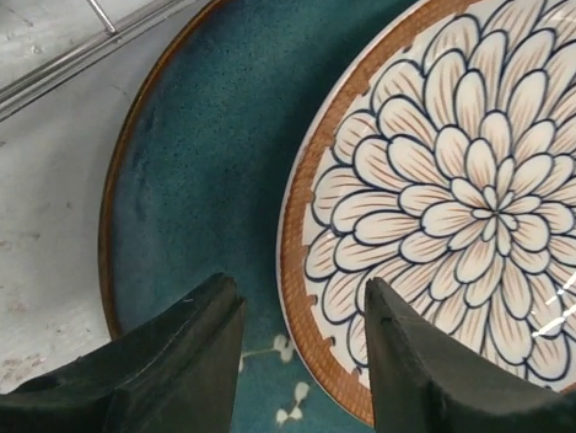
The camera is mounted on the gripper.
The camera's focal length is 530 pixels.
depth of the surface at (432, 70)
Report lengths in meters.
Approx. 0.20 meters
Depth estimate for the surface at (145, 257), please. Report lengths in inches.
Approx. 7 inches
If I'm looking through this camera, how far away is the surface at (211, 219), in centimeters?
Approx. 19 centimeters
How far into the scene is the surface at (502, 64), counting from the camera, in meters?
Approx. 0.21 meters
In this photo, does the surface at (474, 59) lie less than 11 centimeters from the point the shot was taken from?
No
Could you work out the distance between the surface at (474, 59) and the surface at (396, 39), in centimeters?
Approx. 4 centimeters
